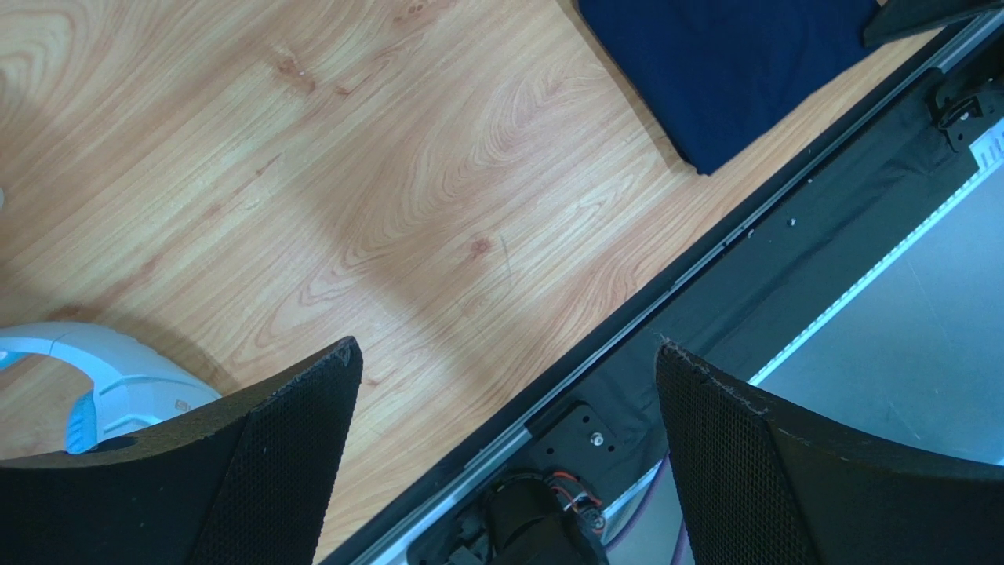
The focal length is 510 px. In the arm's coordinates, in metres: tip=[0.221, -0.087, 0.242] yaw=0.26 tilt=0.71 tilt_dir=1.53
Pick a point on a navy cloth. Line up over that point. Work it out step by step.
Navy cloth: at (723, 60)
Going straight down, the gripper lands at: (431, 249)
Gap right in the picture ≈ 0.227 m
Gap up in the picture ≈ 0.143 m
Picture right, in the arm's axes = (cos(yaw), sin(yaw)) = (cos(0.26), sin(0.26)) = (0.966, 0.257)
Picture up, in the arm's axes = (-sin(yaw), cos(yaw)) = (-0.257, 0.966)
Move = gap right × picture right + gap up × picture up = 0.227 × (0.966, 0.257) + 0.143 × (-0.257, 0.966) = (0.183, 0.196) m
New position = tip + move = (0.221, -0.087) + (0.183, 0.196) = (0.404, 0.109) m
Length of the move = √(0.183² + 0.196²) = 0.268 m
Lined up before the move (within 0.02 m)? 0.268 ≥ 0.02, so no
